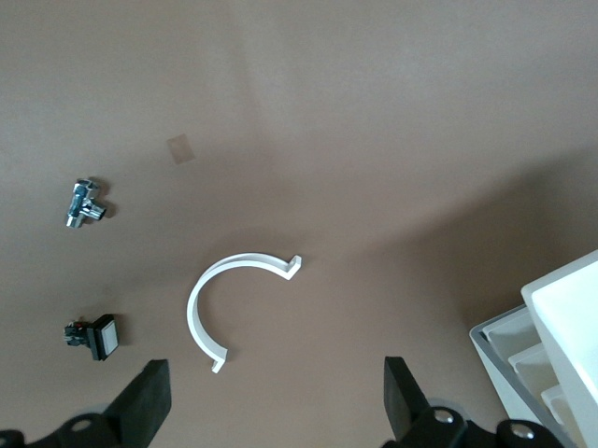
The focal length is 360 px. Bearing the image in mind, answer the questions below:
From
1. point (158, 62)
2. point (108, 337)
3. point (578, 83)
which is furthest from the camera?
point (108, 337)

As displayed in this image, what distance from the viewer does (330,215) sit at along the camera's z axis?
448mm

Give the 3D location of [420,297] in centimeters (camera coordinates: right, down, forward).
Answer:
(16.1, 9.4, 49.0)

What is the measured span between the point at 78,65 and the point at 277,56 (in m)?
0.211

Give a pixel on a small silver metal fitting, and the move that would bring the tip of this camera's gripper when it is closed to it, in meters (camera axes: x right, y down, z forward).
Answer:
(85, 202), offset (-0.240, -0.092, 0.251)

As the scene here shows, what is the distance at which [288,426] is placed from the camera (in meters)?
0.550

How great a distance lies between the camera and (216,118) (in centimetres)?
40.5

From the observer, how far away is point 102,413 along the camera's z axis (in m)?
0.113

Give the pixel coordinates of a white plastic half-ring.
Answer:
(193, 313)

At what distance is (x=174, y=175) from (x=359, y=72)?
0.240 m

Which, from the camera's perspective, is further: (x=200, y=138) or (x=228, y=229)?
(x=228, y=229)

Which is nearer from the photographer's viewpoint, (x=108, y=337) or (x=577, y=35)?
(x=577, y=35)

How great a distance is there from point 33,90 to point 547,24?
561 mm

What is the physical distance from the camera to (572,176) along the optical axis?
446 millimetres

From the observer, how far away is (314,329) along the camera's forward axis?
0.498 m

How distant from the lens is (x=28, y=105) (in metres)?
0.392

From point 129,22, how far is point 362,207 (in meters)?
0.323

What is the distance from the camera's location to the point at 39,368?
1.633ft

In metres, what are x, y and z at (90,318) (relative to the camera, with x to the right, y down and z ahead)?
(-0.282, 0.121, 0.478)
